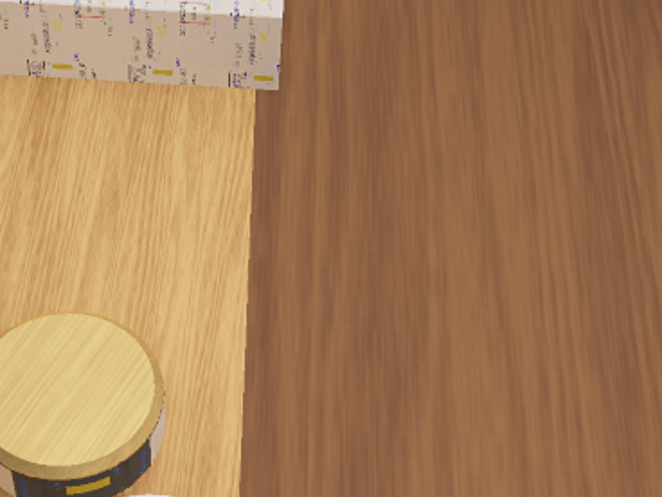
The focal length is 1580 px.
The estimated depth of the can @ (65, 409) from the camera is 673 mm.
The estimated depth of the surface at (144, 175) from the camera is 798 mm.
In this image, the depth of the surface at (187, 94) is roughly 833 mm.
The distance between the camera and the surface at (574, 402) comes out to 733 mm.
